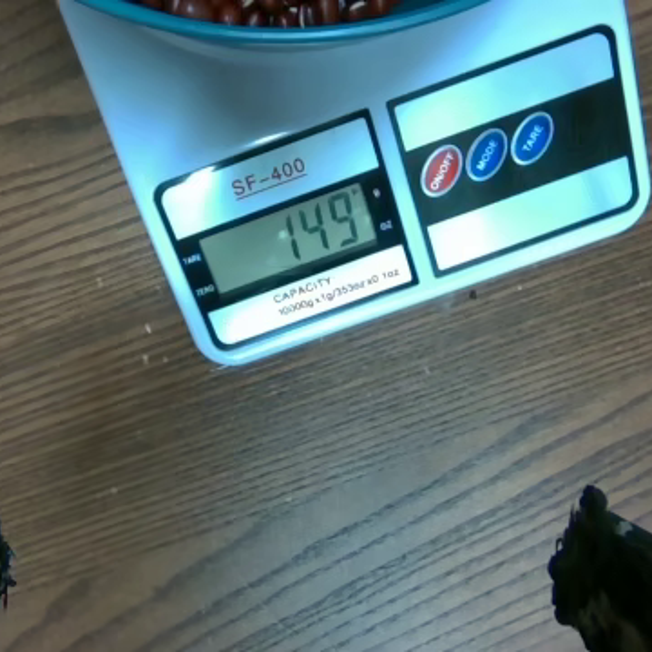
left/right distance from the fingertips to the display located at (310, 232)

right 0.6 cm

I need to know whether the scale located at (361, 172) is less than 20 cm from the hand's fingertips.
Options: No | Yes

Yes

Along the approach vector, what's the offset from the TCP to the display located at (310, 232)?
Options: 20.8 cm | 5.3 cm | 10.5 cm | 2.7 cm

10.5 cm

